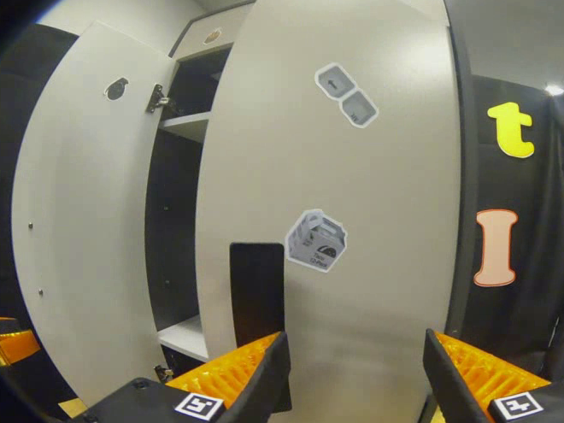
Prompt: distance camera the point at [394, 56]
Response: I'd say 25.4 centimetres.

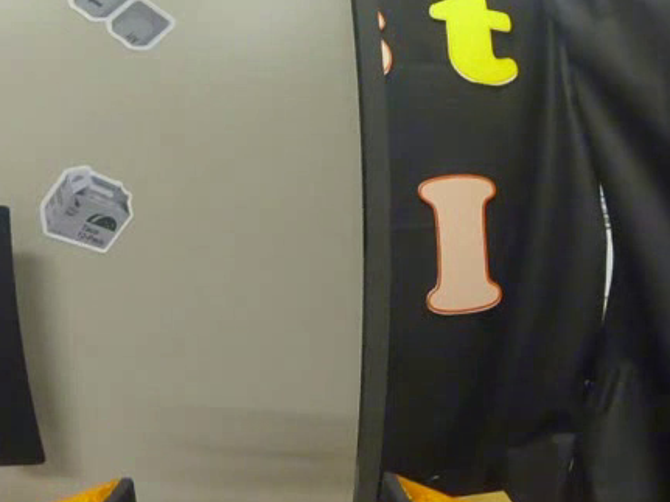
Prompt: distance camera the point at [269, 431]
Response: I'd say 28.7 centimetres.

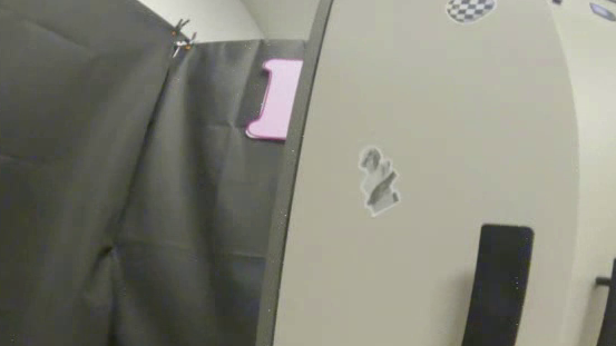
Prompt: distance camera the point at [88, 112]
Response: I'd say 93.9 centimetres.

